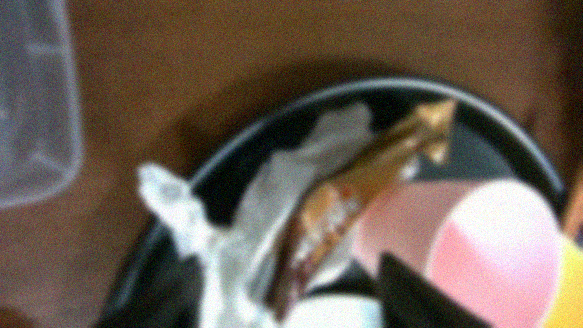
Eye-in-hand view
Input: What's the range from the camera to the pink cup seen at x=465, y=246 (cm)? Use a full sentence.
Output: The camera is separated from the pink cup seen at x=465, y=246 by 16.3 cm.
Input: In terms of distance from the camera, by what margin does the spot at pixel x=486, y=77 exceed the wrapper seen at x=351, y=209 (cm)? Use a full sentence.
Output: Compared with the wrapper seen at x=351, y=209, the spot at pixel x=486, y=77 is farther from the lens by 8.7 cm.
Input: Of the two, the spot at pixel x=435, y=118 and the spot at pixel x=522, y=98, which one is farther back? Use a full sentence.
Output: In this photo, of the spot at pixel x=435, y=118 and the spot at pixel x=522, y=98, the more distant one is the spot at pixel x=522, y=98.
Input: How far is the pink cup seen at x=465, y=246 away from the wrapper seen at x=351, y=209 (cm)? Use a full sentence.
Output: The pink cup seen at x=465, y=246 and the wrapper seen at x=351, y=209 are 7.2 cm apart.
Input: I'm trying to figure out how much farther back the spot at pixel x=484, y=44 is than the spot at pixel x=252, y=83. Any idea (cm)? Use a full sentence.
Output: In this image, the spot at pixel x=484, y=44 is behind the spot at pixel x=252, y=83 by roughly 5.6 cm.
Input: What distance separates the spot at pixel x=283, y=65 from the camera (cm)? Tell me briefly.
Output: The depth of the spot at pixel x=283, y=65 is 18.4 cm.
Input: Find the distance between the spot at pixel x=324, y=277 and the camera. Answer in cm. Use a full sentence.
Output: The camera depth at the spot at pixel x=324, y=277 is 16.2 cm.
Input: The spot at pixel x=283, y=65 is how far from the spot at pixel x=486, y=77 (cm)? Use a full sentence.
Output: Taking depth into account, the spot at pixel x=486, y=77 and the spot at pixel x=283, y=65 are 17.0 cm apart.
